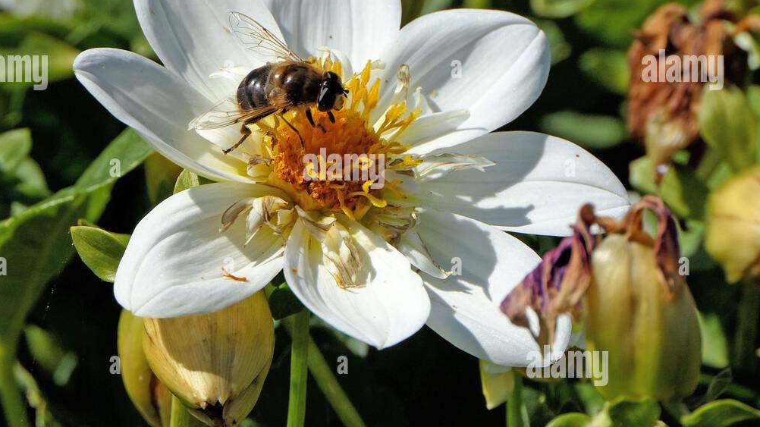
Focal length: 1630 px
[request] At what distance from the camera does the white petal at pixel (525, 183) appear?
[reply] 21.2 centimetres.
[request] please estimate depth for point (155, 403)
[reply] 21.3 centimetres.
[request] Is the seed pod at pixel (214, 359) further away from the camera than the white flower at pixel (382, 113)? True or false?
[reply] False.
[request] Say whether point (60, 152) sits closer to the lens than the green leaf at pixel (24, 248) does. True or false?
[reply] False.
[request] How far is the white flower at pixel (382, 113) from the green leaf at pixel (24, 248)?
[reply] 5.2 centimetres.
